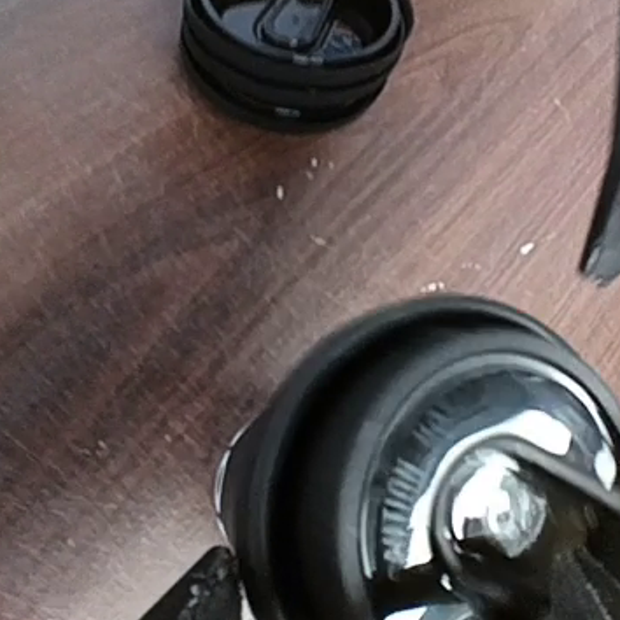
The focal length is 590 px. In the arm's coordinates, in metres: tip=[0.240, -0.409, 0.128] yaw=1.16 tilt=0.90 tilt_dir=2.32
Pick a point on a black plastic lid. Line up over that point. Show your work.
Black plastic lid: at (296, 21)
Going straight down, the gripper lands at: (398, 580)
Gap right in the image: about -0.010 m
Gap up in the image: about 0.190 m
Image right, in the arm's axes = (cos(yaw), sin(yaw)) = (cos(1.16), sin(1.16)) = (0.399, 0.917)
Image up, in the arm's axes = (-sin(yaw), cos(yaw)) = (-0.917, 0.399)
Move = gap right * image right + gap up * image up = -0.010 * (0.399, 0.917) + 0.190 * (-0.917, 0.399) = (-0.178, 0.067) m
Goal = tip + move = (0.240, -0.409) + (-0.178, 0.067) = (0.062, -0.342) m
Distance to move = sqrt((-0.178)^2 + 0.067^2) = 0.190 m
Lined up to begin with (within 0.02 m)? 0.190 >= 0.02, so no
